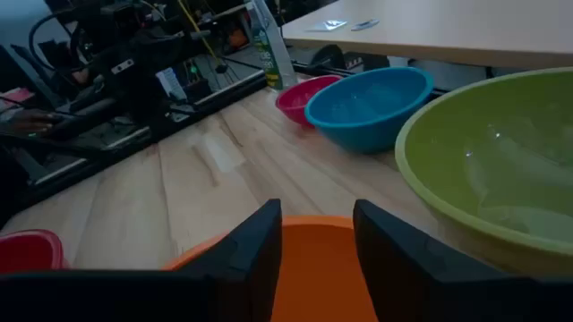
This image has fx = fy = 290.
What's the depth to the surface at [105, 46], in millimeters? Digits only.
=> 507
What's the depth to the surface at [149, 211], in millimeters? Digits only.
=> 436
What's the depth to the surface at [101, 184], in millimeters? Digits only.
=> 598
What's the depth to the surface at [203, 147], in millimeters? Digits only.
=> 573
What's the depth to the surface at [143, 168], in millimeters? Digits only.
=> 587
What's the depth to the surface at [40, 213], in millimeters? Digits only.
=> 580
